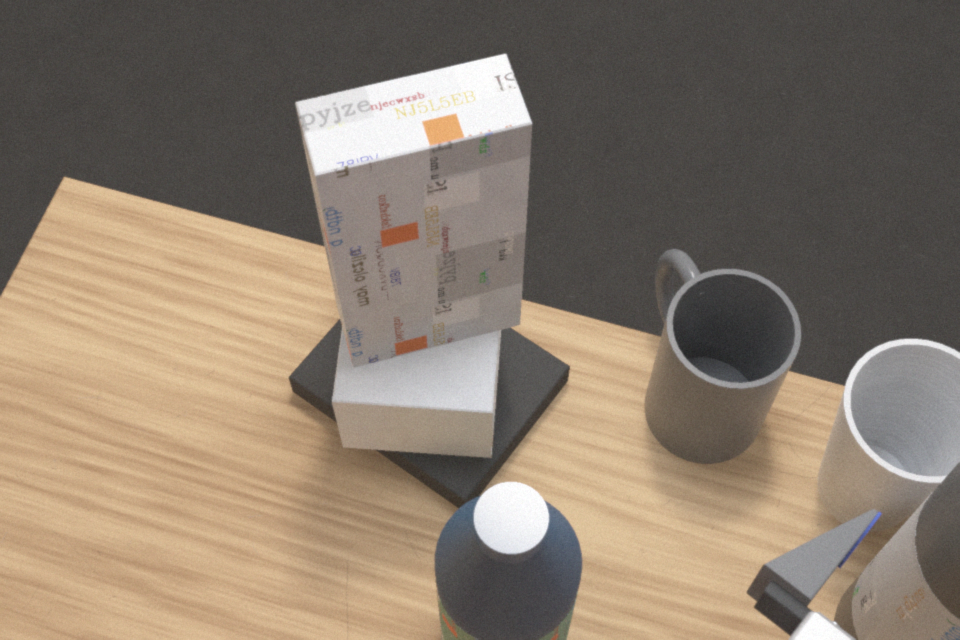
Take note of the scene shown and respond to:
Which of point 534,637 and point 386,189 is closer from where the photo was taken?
point 386,189

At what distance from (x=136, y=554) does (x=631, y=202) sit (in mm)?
1313

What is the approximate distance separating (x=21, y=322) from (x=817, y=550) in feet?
1.652

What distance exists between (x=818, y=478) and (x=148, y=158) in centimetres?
144.4

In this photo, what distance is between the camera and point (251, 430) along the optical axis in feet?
2.506

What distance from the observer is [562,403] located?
771 mm

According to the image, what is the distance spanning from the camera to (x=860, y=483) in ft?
2.213

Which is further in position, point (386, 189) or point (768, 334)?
point (768, 334)

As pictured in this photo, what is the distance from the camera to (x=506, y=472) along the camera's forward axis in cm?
75.2

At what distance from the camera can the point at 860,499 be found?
69.2cm

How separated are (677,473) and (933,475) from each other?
136mm

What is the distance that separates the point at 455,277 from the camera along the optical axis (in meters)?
0.633

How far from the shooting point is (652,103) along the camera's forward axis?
79.62 inches

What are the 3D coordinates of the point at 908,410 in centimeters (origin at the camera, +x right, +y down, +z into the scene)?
(22.9, 4.8, 71.6)

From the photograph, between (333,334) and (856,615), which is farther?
(333,334)

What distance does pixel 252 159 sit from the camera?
197.6cm

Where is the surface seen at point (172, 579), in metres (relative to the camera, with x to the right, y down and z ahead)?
(-0.166, 0.140, 0.724)
